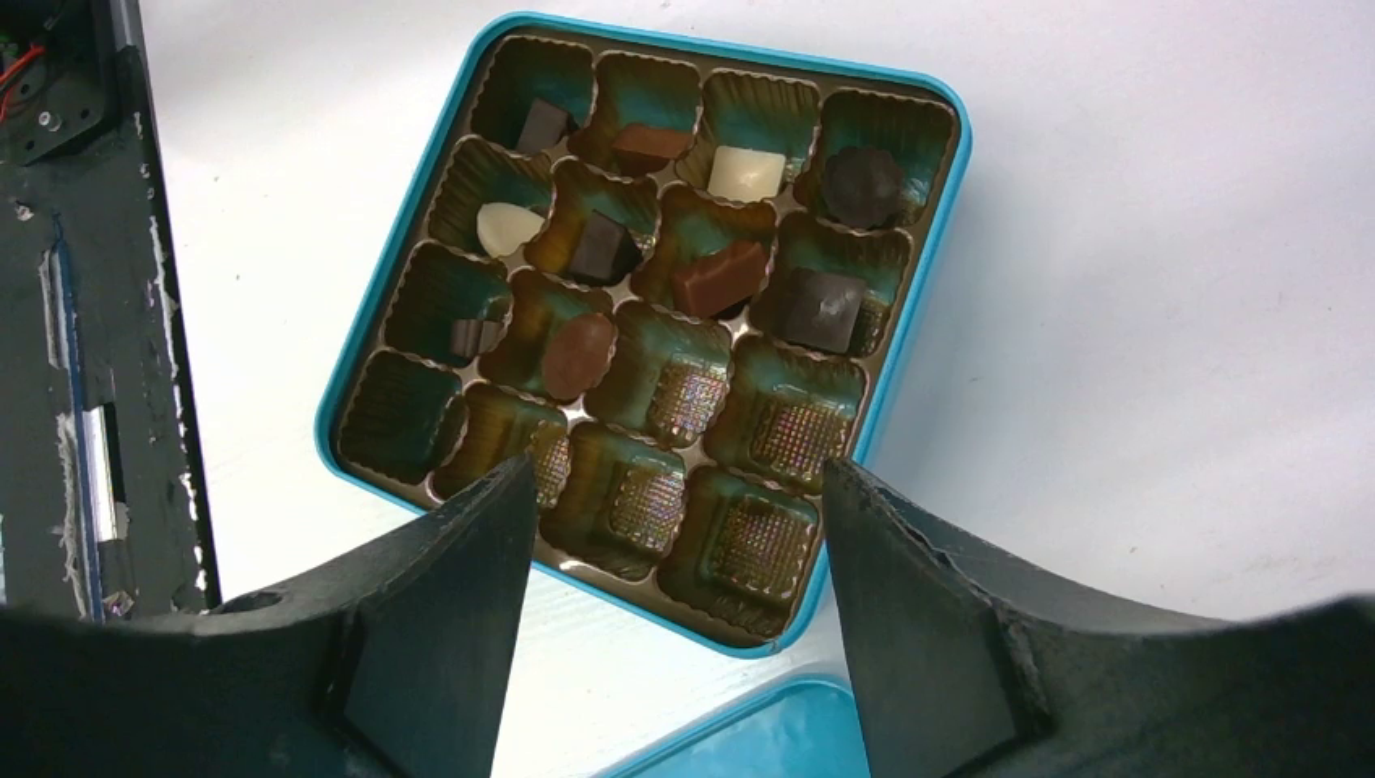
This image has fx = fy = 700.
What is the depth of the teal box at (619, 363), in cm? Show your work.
True size: about 18.1 cm
Edges: (544, 569), (736, 46)
Size in pixels = sqrt((736 - 544)^2 + (569 - 46)^2) = 557 px
Depth = focal length * true size / size in pixels = 700 * 18.1 / 557 = 22.7 cm
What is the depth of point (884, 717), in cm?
10.2
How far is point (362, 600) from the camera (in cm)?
7.5
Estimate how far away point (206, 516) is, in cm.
32.3
